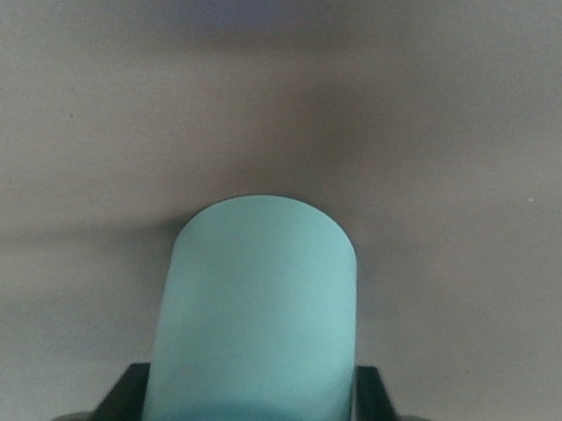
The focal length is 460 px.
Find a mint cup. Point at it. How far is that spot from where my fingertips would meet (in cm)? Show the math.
Where the fingertips would meet: at (257, 385), depth ≈ 16.4 cm
Mint cup: at (245, 419), depth ≈ 11.0 cm
Ahead = object depth − fingertip depth = 11.0 − 16.4 = -5.4 cm
Right of the fingertips ≈ 0.1 cm
Down from the fingertips ≈ -1.1 cm
Distance = √(ahead² + right² + down²) = √((-5.4)² + 0.1² + (-1.1)²) = 5.5 cm
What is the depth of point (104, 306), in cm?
20.0
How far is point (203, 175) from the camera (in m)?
0.166
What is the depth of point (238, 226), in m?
0.160
